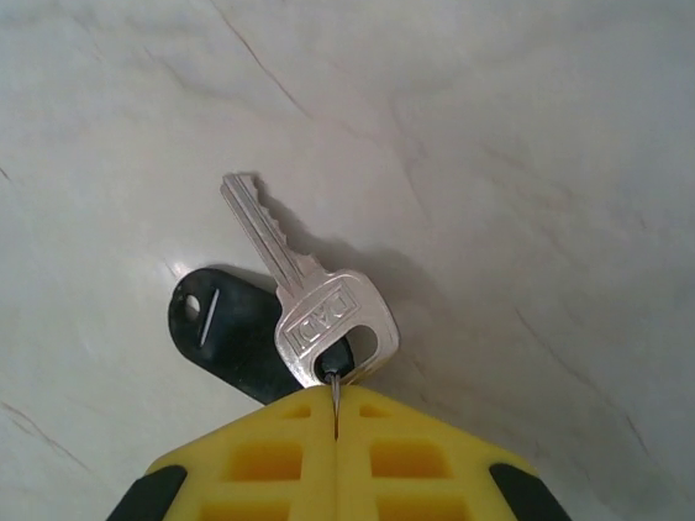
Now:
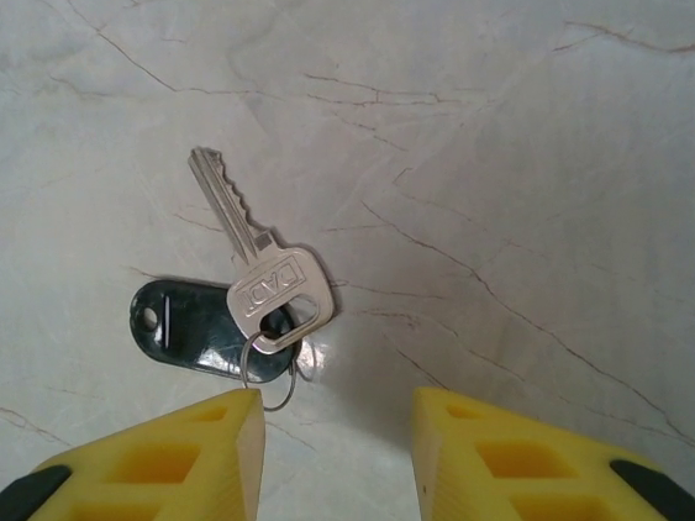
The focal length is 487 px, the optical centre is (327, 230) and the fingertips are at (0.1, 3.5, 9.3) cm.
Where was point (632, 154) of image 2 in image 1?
out of view
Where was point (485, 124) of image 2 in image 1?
[693, 266]
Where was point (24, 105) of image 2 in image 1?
[105, 77]
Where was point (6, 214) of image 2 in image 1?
[55, 195]
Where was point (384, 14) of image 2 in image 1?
[603, 107]
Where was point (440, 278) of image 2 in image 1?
[587, 415]
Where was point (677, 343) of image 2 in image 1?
out of view
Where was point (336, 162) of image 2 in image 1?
[497, 258]
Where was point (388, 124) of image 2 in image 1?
[574, 234]
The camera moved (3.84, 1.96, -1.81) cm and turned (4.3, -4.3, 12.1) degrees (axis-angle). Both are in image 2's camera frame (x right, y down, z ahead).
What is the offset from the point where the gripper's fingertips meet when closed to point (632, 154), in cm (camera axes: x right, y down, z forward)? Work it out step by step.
In image 1: out of view, so can't triangulate
Estimated depth ≈ 8.7 cm
Right of the camera = (x - centre x) * depth / focal length = (632 - 327) * 8.7 / 487 = 5.4 cm
Down from the camera = (y - centre y) * depth / focal length = (154 - 230) * 8.7 / 487 = -1.4 cm
From the fingertips = (right, down, depth) - fingertips = (5.4, -1.4, 8.7) - (0.1, 3.5, 9.3) = (5.3, -4.9, -0.6) cm
Would the fingertips close on that exact spot? no
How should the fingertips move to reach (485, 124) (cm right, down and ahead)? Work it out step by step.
In image 1: (693, 266)
Lens distortion: small
Corrected for the turn = (693, 266) rotated by (-4.3, 4.3, -12.1) degrees = (758, 219)
Parallax in x = 758 - 485 = 273 px
Pixels from centre = 758 - 327 = 431 px
Depth = (focal length * move right - pixels from centre * move ahead) / parallax = (487 * 3.84 - 431 * (-1.81)) / 273 = (1870.08 - (-780.11)) / 273 = 2650.19 / 273 = 9.7 cm
Right of the camera = (x - centre x) * depth / focal length = (485 - 327) * 9.7 / 487 = 3.1 cm
Down from the camera = (y - centre y) * depth / focal length = (124 - 230) * 9.7 / 487 = -2.1 cm
From the fingertips = (right, down, depth) - fingertips = (3.1, -2.1, 9.7) - (0.1, 3.5, 9.3) = (3.0, -5.6, 0.4) cm
Would the fingertips close on that exact spot? no
